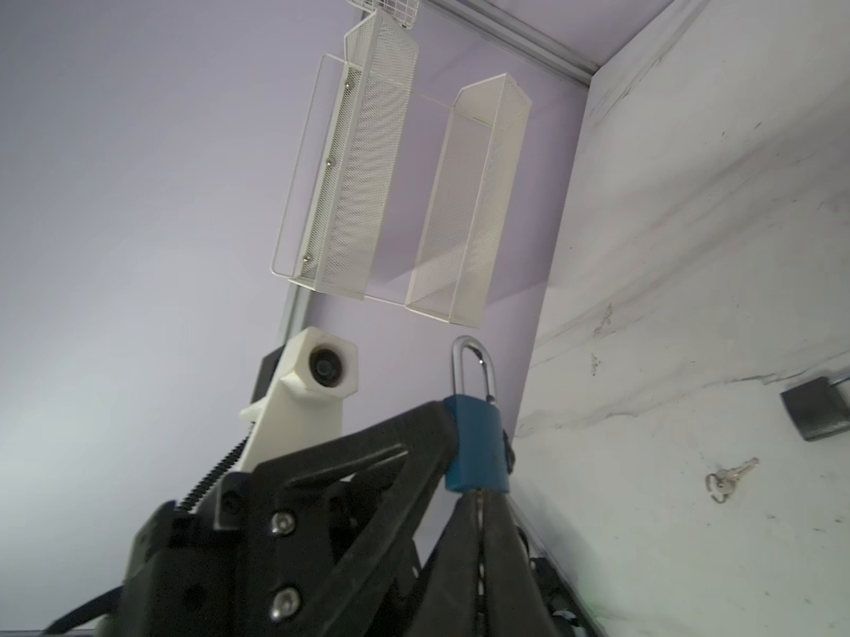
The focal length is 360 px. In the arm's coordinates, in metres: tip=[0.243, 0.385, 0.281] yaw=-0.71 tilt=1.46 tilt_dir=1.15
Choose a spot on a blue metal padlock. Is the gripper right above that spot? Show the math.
Blue metal padlock: pixel (478, 470)
Going straight down, the gripper lands: right of the image
Gap right in the image ≈ 0.002 m
Gap up in the image ≈ 0.010 m
Image right, in the arm's axes = (cos(yaw), sin(yaw)) = (cos(-0.71), sin(-0.71)) = (0.758, -0.652)
Image up, in the arm's axes = (-sin(yaw), cos(yaw)) = (0.652, 0.758)
Move = gap right × image right + gap up × image up = 0.002 × (0.758, -0.652) + 0.010 × (0.652, 0.758) = (0.008, 0.006) m
Target = tip + move = (0.243, 0.385) + (0.008, 0.006) = (0.251, 0.391) m
Length of the move = √(0.008² + 0.006²) = 0.010 m
Lined up (within 0.02 m)? 0.010 < 0.02, so yes
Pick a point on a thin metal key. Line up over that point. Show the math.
Thin metal key: pixel (723, 481)
Going straight down, the gripper lands: right of the image
Gap right in the image ≈ -0.103 m
Gap up in the image ≈ 0.079 m
Image right, in the arm's axes = (cos(yaw), sin(yaw)) = (cos(-0.71), sin(-0.71)) = (0.758, -0.652)
Image up, in the arm's axes = (-sin(yaw), cos(yaw)) = (0.652, 0.758)
Move = gap right × image right + gap up × image up = -0.103 × (0.758, -0.652) + 0.079 × (0.652, 0.758) = (-0.027, 0.127) m
Target = tip + move = (0.243, 0.385) + (-0.027, 0.127) = (0.216, 0.512) m
Length of the move = √((-0.027)² + 0.127²) = 0.130 m
Lined up before the move (within 0.02 m)? 0.130 ≥ 0.02, so no
